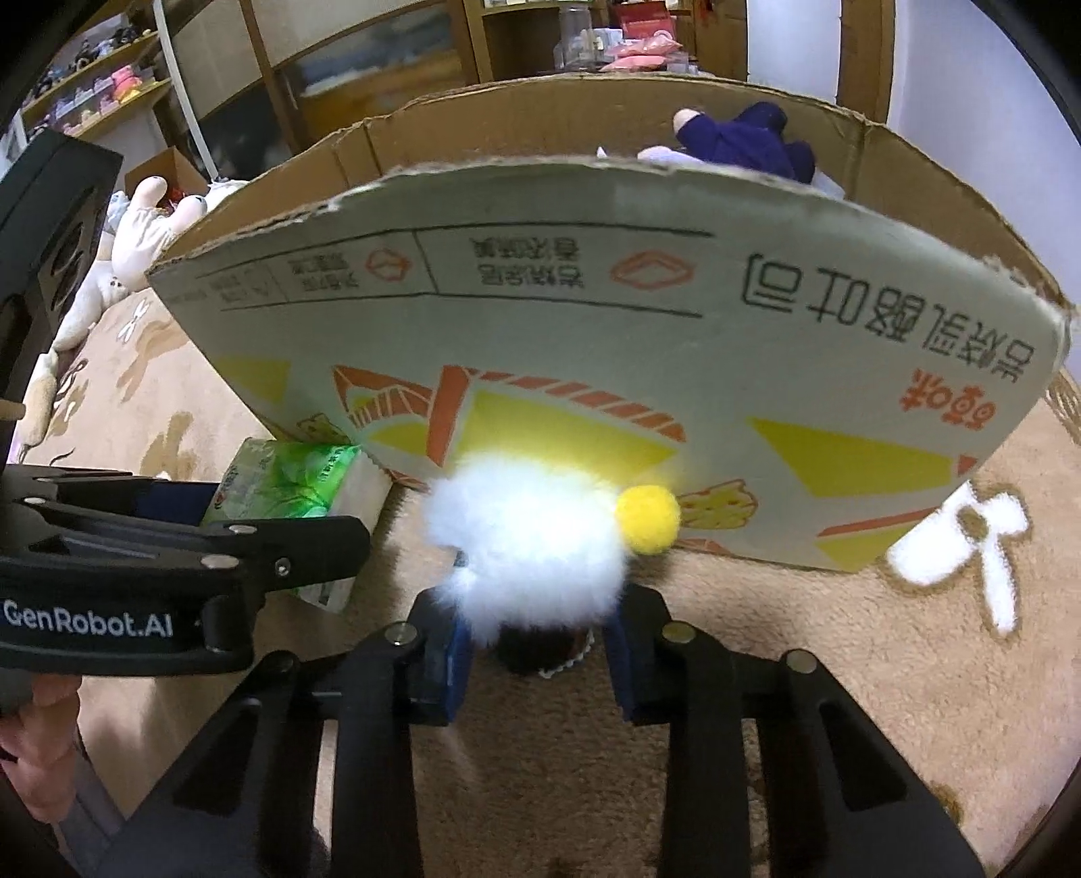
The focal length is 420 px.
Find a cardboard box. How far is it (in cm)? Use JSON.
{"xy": [767, 348], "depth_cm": 5.1}
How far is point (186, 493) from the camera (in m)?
0.12
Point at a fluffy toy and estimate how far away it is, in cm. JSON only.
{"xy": [542, 537], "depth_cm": 8.1}
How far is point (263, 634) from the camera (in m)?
0.12
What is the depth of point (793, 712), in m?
0.05
